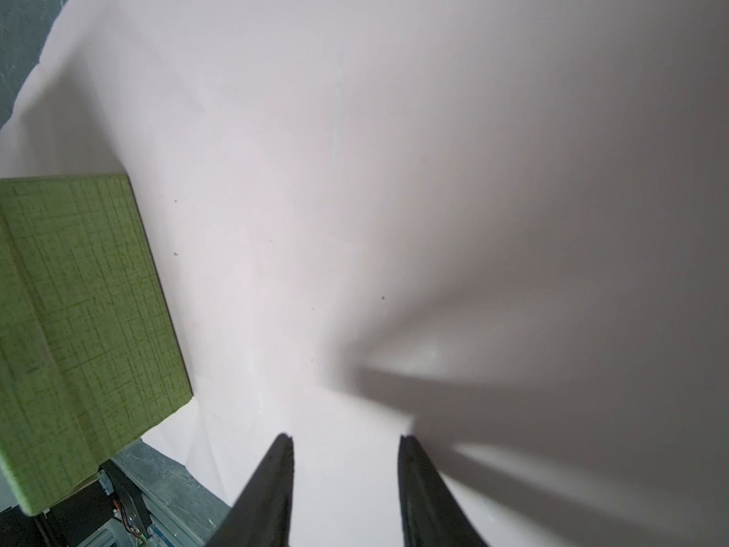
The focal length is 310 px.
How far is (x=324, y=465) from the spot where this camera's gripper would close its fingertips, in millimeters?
38

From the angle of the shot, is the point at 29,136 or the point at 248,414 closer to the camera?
the point at 248,414

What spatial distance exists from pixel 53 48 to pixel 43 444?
0.17m

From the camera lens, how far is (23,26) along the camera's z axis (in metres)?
0.16

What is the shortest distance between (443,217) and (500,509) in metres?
0.08

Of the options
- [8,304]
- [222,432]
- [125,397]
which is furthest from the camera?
[222,432]

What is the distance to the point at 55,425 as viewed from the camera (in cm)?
11.6

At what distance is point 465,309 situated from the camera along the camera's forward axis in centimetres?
7.4

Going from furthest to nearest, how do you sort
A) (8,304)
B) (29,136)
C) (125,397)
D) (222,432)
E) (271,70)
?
(29,136), (222,432), (125,397), (8,304), (271,70)

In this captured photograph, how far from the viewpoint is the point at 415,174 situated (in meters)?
0.07

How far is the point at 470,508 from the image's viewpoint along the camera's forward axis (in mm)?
91

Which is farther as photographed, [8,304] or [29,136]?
[29,136]

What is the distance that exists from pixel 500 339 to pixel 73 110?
8.70 inches

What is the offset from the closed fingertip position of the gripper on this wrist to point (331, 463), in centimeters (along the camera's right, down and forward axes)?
(-0.7, 2.0, 2.6)

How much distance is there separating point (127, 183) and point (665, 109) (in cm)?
17.7

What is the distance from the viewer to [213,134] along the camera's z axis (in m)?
0.10

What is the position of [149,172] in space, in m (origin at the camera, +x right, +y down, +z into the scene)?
(-0.093, -0.041, 0.127)

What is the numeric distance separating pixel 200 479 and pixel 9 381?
14.3 cm

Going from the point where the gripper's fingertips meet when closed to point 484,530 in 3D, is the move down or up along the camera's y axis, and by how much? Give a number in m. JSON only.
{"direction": "down", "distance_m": 0.019}

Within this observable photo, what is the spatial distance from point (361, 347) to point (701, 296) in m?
0.07

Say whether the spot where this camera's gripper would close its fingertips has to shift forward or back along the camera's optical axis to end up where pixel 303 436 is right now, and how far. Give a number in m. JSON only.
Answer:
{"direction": "forward", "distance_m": 0.030}

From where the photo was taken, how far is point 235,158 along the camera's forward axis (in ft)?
0.31

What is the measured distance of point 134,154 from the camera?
0.427ft

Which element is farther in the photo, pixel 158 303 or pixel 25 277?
pixel 158 303

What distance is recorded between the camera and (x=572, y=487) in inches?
2.89

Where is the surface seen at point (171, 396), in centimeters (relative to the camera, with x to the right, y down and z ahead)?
(-10.1, 6.0, 15.4)

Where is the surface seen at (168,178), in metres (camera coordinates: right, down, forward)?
(-0.080, -0.036, 0.120)
